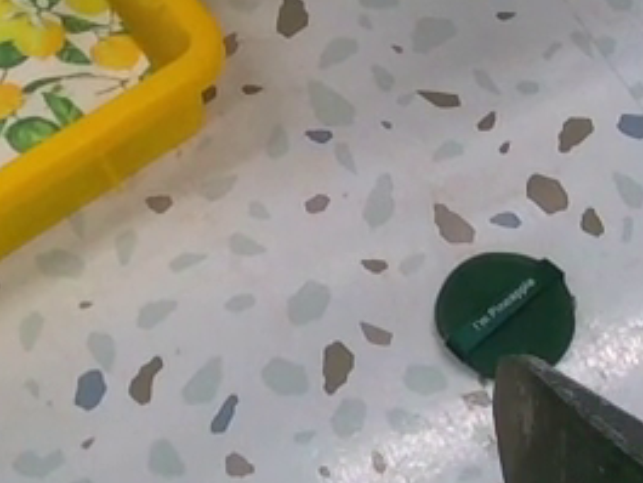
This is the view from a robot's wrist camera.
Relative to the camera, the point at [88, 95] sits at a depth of 38.0 cm.
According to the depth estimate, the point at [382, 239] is 38.4 cm from the camera.
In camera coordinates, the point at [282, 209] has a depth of 39.0 cm.
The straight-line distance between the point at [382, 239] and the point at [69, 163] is 12.7 cm.
